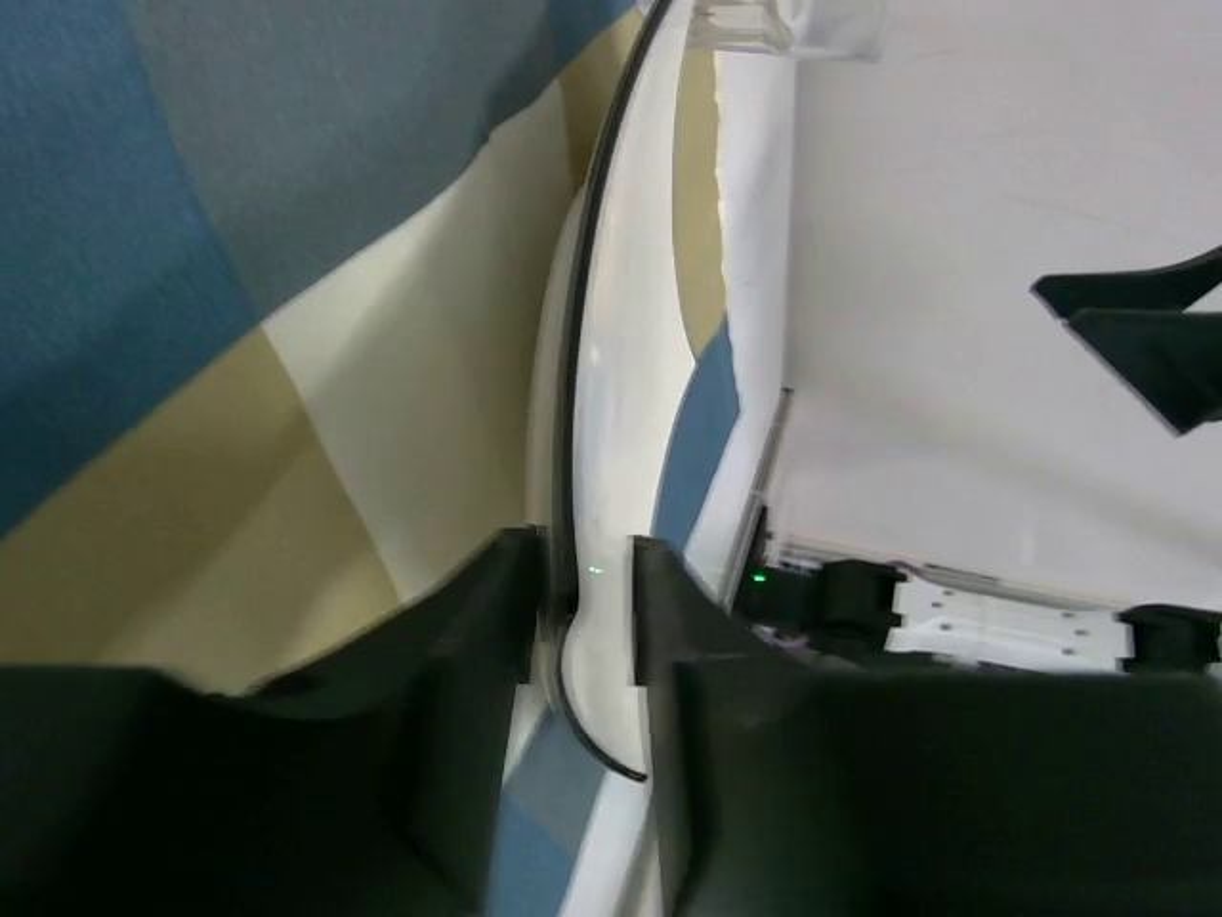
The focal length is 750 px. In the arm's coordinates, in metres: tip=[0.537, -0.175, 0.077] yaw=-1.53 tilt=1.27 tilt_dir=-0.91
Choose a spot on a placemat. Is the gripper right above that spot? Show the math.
Placemat: pixel (251, 325)
Going straight down, the gripper lands at: (572, 548)
Offset right in the image ≈ -0.026 m
Offset up in the image ≈ 0.045 m
Image right, in the arm's axes = (cos(yaw), sin(yaw)) = (cos(-1.53), sin(-1.53)) = (0.041, -0.999)
Image up, in the arm's axes = (-sin(yaw), cos(yaw)) = (0.999, 0.041)
Move = offset right × image right + offset up × image up = -0.026 × (0.041, -0.999) + 0.045 × (0.999, 0.041) = (0.044, 0.028) m
New position = tip + move = (0.537, -0.175) + (0.044, 0.028) = (0.581, -0.147) m
Distance to move = √(0.044² + 0.028²) = 0.052 m
Lined up (within 0.02 m)? 0.052 ≥ 0.02, so no
